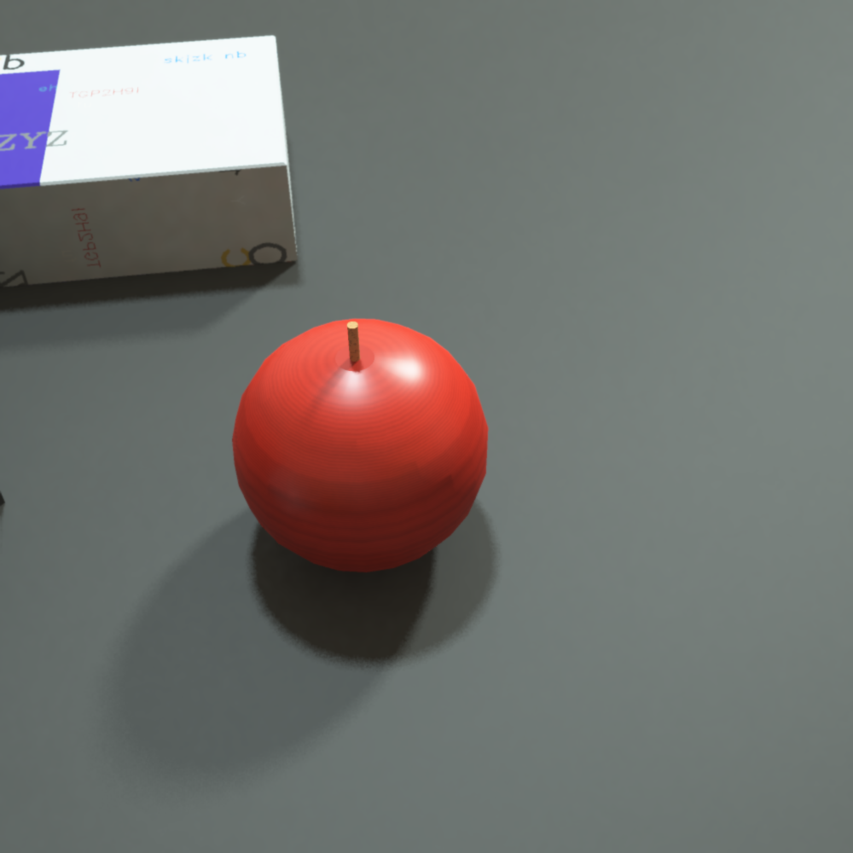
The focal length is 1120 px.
Measure the straight-line distance from point (766, 563) to point (634, 160). [cm] No need to be exact. around 19 cm
the camera and point (766, 563) more than 50 cm apart? no
how far away is point (307, 486) from the camera in this shot
[cm] No need to be exact. around 26 cm
